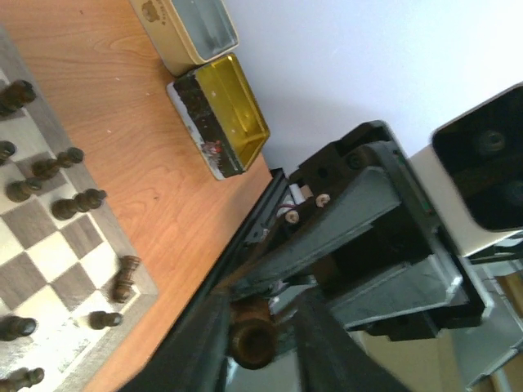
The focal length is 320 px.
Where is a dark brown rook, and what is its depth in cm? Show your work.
Pixel: (129, 261)
Edge pixels: (117, 302), (132, 256)
Size in pixels = √((132 - 117)² + (302 - 256)²) = 48 px
Physical size ≈ 4.3 cm
Distance from the camera = focal length · physical size / size in pixels = 320 · 4.3 / 48 = 28.7 cm
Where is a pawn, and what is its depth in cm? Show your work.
Pixel: (100, 318)
Edge pixels: (89, 320), (122, 320)
Size in pixels = 122 - 89 = 33 px
Physical size ≈ 2.7 cm
Distance from the camera = focal length · physical size / size in pixels = 320 · 2.7 / 33 = 26.2 cm
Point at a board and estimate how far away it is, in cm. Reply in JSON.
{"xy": [59, 265], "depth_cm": 25.4}
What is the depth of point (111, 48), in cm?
38.9
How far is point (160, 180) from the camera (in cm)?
41.4
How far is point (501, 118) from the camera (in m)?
0.10
